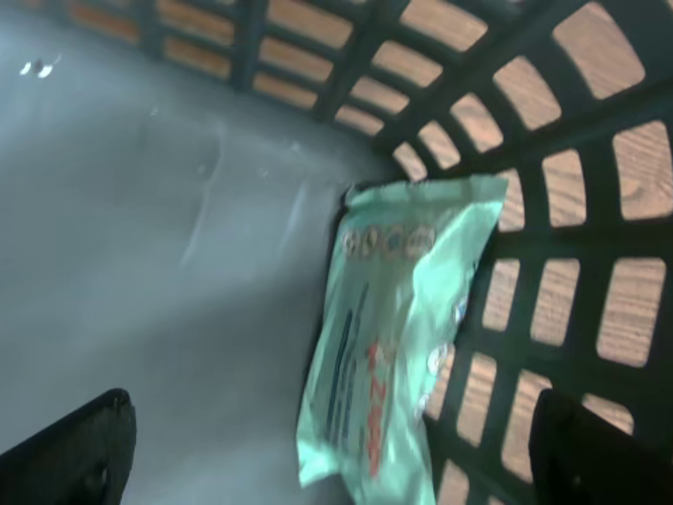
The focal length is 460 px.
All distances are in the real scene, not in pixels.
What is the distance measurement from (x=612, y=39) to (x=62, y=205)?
0.199 m

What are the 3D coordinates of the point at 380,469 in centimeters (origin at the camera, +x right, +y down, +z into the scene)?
(1.4, 7.1, 14.8)

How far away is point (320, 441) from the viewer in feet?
0.603

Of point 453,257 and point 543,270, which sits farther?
point 453,257

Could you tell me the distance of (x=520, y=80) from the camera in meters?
0.124

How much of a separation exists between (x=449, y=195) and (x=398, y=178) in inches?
2.09

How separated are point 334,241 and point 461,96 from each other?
0.087 metres

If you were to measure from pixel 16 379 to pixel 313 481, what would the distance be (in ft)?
0.442

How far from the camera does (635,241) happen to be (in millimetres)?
103

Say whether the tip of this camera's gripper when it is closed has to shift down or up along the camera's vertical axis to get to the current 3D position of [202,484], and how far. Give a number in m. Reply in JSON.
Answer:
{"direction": "down", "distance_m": 0.068}

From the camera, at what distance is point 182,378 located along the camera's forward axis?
0.197m

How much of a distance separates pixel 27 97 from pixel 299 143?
0.116m

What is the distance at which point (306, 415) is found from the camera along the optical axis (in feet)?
0.644

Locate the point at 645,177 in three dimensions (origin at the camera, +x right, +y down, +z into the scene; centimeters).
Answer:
(7.0, -1.7, 10.4)

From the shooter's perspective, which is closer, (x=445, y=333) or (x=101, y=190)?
(x=445, y=333)

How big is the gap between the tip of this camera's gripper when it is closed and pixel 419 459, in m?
0.069

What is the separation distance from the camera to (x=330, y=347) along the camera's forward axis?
0.186m

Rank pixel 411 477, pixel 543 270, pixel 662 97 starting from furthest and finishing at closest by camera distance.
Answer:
1. pixel 411 477
2. pixel 543 270
3. pixel 662 97

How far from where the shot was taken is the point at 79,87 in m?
0.190

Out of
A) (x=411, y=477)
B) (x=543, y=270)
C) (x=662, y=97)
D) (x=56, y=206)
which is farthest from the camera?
(x=56, y=206)

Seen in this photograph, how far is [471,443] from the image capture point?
134 mm

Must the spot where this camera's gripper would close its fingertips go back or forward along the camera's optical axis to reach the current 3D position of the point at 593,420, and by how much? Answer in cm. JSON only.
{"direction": "back", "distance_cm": 2.0}

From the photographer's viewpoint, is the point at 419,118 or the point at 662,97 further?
the point at 419,118

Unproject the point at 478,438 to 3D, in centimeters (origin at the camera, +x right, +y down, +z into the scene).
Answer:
(4.1, 5.4, 13.2)

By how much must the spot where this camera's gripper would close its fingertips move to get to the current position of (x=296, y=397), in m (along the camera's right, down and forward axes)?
(-0.015, 0.032, 0.112)

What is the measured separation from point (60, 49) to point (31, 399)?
14.7 centimetres

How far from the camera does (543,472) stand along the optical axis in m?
0.081
